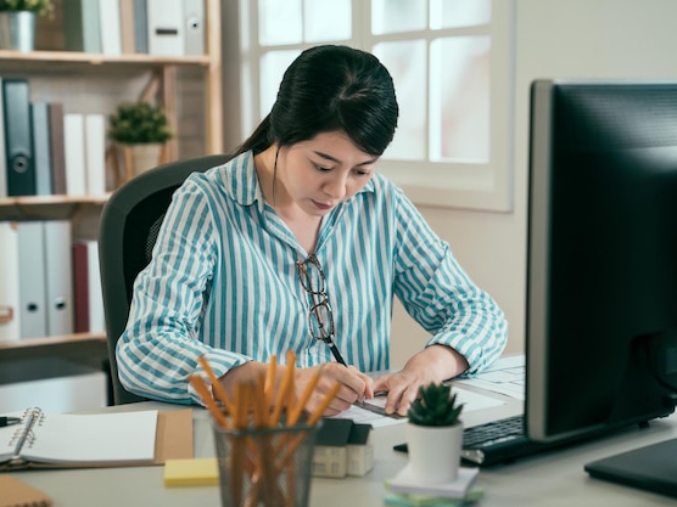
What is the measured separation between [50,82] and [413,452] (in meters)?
2.84

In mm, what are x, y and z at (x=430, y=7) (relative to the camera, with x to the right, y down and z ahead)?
(254, -679, 2846)

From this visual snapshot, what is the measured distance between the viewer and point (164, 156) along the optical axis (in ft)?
11.6

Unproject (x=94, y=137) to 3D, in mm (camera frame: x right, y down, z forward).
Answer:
(-792, -376, 3363)

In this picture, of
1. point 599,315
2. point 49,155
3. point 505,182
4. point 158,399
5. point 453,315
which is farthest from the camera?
point 49,155

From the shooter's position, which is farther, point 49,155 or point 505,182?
point 49,155

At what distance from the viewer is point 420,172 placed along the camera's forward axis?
2.93 meters

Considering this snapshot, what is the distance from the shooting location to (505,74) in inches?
99.2

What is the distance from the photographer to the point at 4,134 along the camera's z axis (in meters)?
3.19

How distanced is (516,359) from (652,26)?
87 cm

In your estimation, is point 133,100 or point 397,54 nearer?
point 397,54

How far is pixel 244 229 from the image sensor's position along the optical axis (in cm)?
172

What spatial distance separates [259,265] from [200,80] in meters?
2.19

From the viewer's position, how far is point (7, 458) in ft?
3.88

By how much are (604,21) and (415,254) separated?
813mm

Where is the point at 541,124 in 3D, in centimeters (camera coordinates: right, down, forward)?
(18, -11, 89)

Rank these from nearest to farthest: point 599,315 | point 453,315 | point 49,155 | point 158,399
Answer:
point 599,315 → point 158,399 → point 453,315 → point 49,155

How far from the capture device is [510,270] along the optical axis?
256 centimetres

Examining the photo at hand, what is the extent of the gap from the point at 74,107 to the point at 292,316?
2.12m

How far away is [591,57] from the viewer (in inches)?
91.1

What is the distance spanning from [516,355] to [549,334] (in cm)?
95

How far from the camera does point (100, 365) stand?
3.71 m

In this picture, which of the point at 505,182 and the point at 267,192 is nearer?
the point at 267,192
